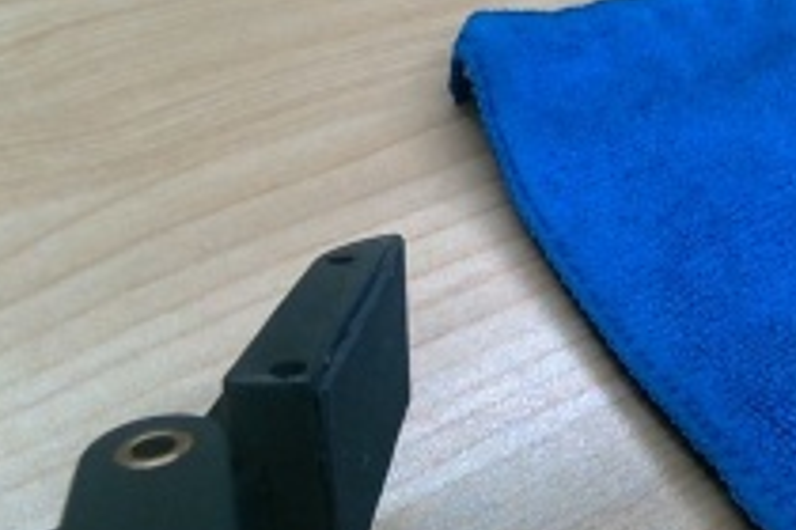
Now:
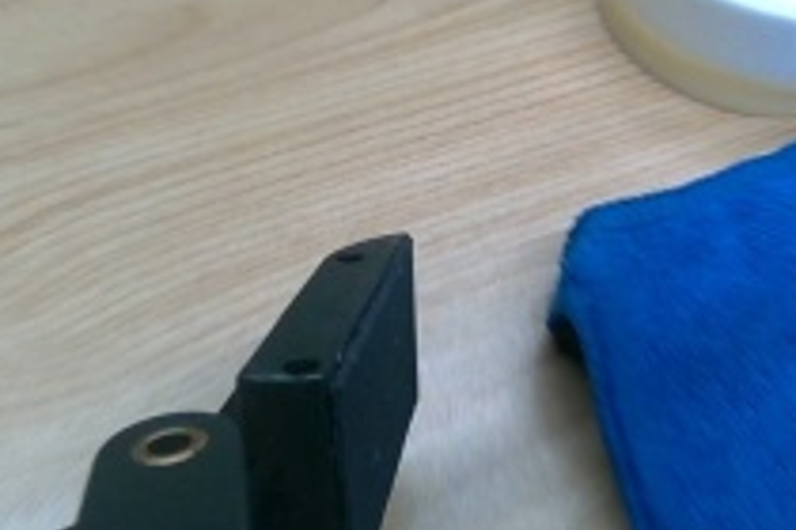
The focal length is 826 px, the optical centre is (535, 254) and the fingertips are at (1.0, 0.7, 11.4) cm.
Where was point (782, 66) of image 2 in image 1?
out of view
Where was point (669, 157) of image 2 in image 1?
out of view
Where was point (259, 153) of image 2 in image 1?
out of view
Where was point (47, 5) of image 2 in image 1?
out of view
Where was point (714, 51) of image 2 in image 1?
out of view
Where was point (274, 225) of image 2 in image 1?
[239, 38]
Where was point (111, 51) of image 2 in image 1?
out of view
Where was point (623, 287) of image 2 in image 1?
[508, 65]
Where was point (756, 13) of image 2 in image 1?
out of view
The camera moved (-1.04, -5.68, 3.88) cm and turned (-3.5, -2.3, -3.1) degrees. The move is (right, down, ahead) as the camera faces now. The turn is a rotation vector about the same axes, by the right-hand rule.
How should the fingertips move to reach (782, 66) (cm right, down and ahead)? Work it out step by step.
Same point in image 1: out of view, so can't triangulate
Estimated depth: about 16.6 cm
Right of the camera = (x - centre x) * depth / focal length = (782 - 535) * 16.6 / 826 = 5.0 cm
Down from the camera = (y - centre y) * depth / focal length = (66 - 254) * 16.6 / 826 = -3.8 cm
From the fingertips = (right, down, depth) - fingertips = (5.0, -3.8, 16.6) - (1.0, 0.7, 11.4) = (4.0, -4.5, 5.2) cm
Between the fingers? no
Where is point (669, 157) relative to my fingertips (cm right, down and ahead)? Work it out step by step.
Same point in image 1: out of view, so can't triangulate
Estimated depth: about 16.5 cm
Right of the camera = (x - centre x) * depth / focal length = (669 - 535) * 16.5 / 826 = 2.7 cm
Down from the camera = (y - centre y) * depth / focal length = (157 - 254) * 16.5 / 826 = -1.9 cm
From the fingertips = (right, down, depth) - fingertips = (2.7, -1.9, 16.5) - (1.0, 0.7, 11.4) = (1.7, -2.6, 5.1) cm
Between the fingers? no
